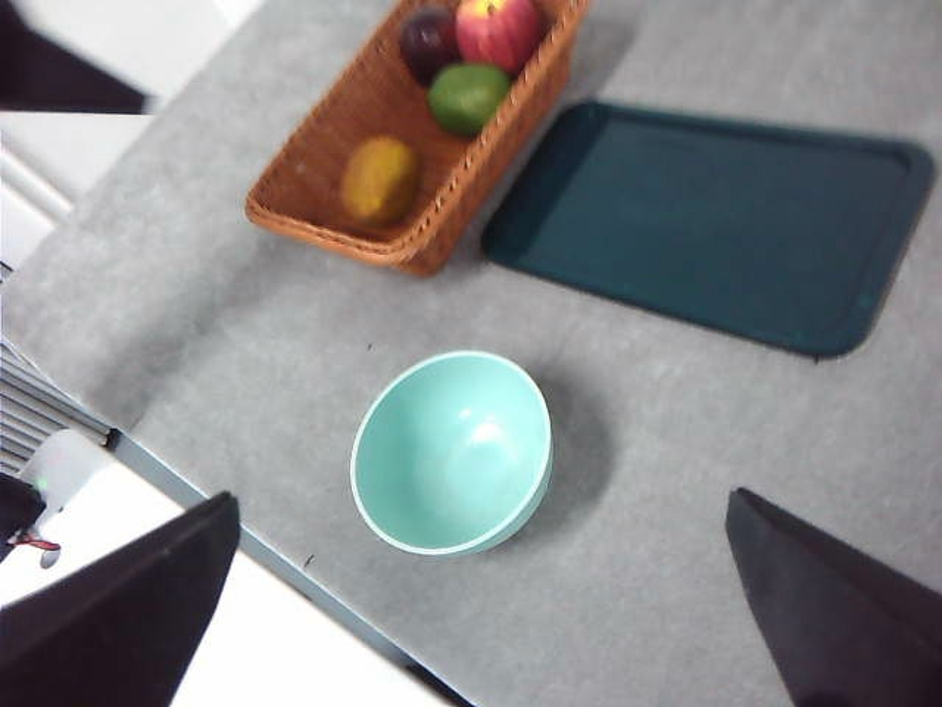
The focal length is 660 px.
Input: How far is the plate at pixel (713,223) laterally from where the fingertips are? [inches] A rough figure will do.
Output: My estimate is 6 inches to the right.
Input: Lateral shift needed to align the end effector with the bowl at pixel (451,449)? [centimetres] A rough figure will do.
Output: 2 centimetres to the left, approximately.
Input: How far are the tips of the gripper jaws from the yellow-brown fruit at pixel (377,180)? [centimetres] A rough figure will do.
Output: The yellow-brown fruit at pixel (377,180) is 43 centimetres away.
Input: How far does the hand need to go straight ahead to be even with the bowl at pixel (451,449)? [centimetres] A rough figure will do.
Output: Looks like 27 centimetres.
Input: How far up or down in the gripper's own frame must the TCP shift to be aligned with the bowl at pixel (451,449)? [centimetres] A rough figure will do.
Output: Move the gripper 14 centimetres down.
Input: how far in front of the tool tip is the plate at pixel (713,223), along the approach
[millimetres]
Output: The plate at pixel (713,223): 340 millimetres.
